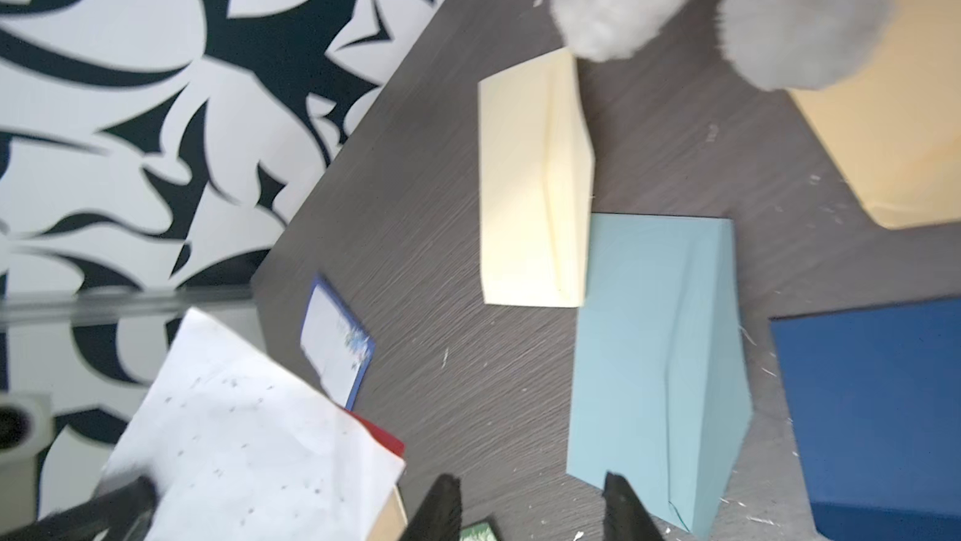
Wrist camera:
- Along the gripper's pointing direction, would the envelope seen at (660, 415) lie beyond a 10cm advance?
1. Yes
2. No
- 1.
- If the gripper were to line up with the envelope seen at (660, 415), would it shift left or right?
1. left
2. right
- 2.
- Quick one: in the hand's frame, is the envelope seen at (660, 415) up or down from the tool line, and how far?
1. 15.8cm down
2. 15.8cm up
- 1.
